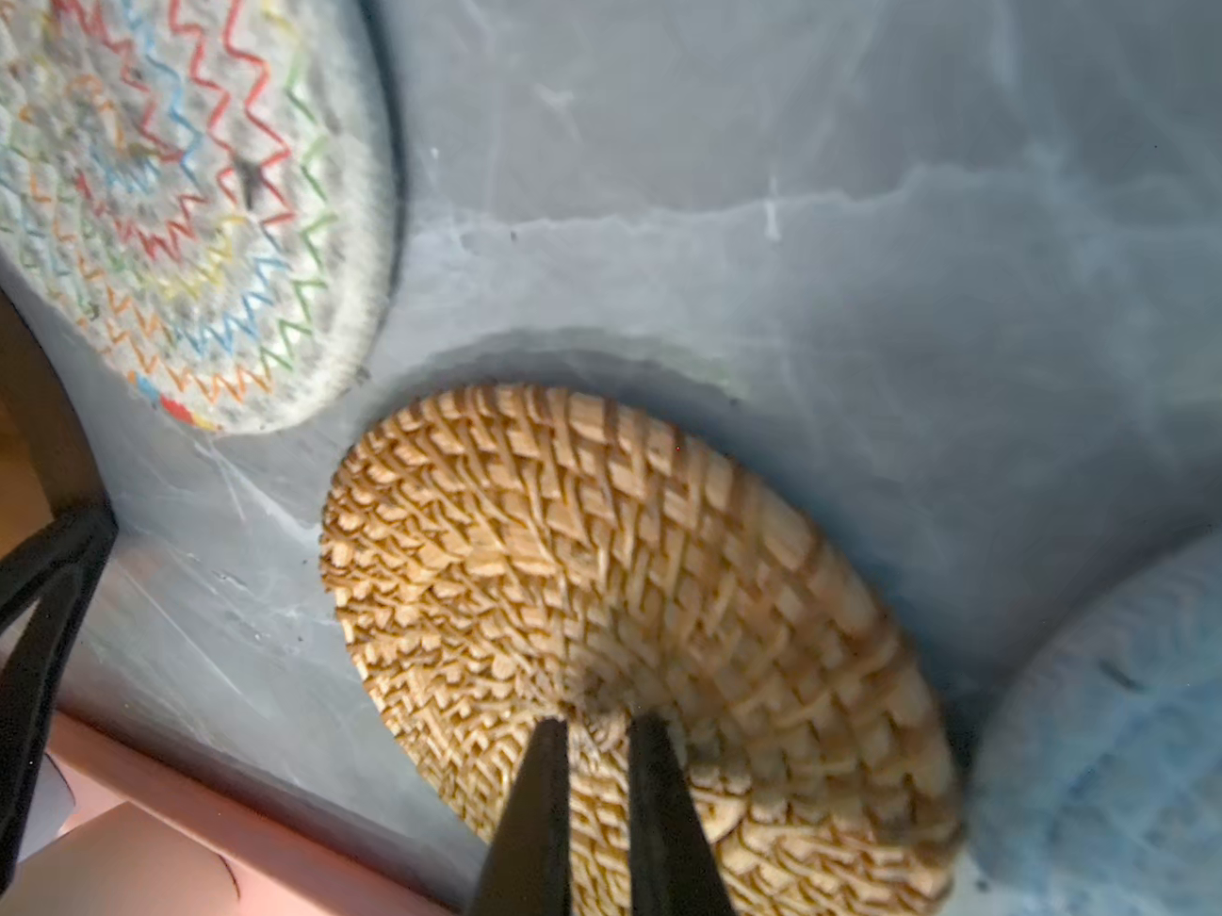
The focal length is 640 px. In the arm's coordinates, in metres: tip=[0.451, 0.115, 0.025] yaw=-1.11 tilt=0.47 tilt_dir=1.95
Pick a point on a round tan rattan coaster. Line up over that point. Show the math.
Round tan rattan coaster: pixel (565, 565)
Where the gripper would land: (606, 744)
Gap right in the image ≈ -0.007 m
Gap up in the image ≈ 0.028 m
Image right, in the arm's axes = (cos(yaw), sin(yaw)) = (cos(-1.11), sin(-1.11)) = (0.445, -0.896)
Image up, in the arm's axes = (-sin(yaw), cos(yaw)) = (0.896, 0.445)
Move = gap right × image right + gap up × image up = -0.007 × (0.445, -0.896) + 0.028 × (0.896, 0.445) = (0.022, 0.019) m
Target = tip + move = (0.451, 0.115) + (0.022, 0.019) = (0.473, 0.134) m
Length of the move = √(0.022² + 0.019²) = 0.029 m
Lined up to begin with (within 0.02 m)? 0.029 ≥ 0.02, so no
